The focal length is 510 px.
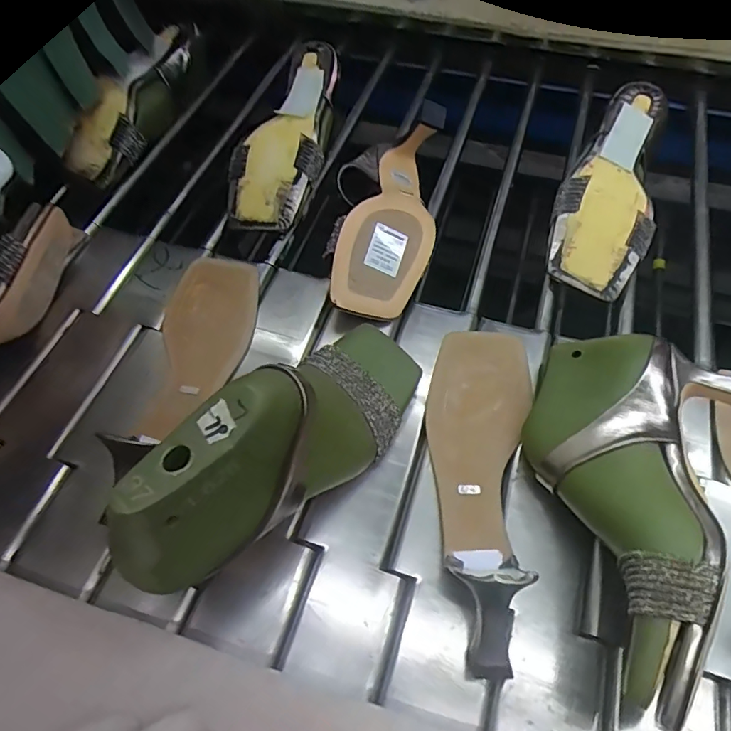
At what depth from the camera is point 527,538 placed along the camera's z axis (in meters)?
0.350

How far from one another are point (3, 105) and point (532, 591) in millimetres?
560

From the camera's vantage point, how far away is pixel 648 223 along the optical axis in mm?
441

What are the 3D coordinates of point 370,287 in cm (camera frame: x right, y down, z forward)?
(0.4, -6.5, 42.4)

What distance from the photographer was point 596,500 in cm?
31.5

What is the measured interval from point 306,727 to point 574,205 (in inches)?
16.89

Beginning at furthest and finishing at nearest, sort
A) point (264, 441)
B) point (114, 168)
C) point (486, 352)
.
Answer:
point (114, 168), point (486, 352), point (264, 441)

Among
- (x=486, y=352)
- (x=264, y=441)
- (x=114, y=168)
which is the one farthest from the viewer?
(x=114, y=168)

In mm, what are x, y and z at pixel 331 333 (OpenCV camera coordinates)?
(-29, -28, 440)

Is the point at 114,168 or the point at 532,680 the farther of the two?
the point at 114,168

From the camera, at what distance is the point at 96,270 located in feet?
1.691

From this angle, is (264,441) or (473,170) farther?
(473,170)

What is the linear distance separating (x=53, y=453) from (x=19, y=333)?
0.378 ft

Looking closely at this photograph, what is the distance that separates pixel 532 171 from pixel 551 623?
709mm

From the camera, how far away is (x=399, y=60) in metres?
0.688

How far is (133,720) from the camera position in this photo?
242 millimetres

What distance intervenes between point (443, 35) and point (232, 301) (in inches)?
18.88

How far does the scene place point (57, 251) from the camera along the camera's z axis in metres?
0.437

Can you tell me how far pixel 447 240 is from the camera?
80.4 centimetres

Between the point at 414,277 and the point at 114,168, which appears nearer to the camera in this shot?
the point at 414,277

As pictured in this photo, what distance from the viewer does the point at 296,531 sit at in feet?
1.154

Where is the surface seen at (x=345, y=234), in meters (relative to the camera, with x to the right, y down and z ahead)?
(-0.016, -0.110, 0.427)

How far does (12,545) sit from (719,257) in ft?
2.789
